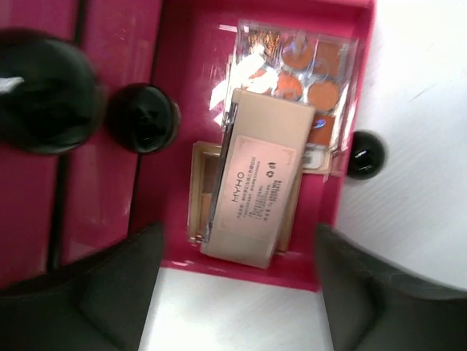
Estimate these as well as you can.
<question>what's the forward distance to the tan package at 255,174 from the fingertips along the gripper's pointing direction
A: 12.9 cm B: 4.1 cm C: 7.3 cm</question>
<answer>B</answer>
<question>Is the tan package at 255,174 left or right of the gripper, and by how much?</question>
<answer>Right: 0.9 cm.</answer>
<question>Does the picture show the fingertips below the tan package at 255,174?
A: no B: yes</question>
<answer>B</answer>
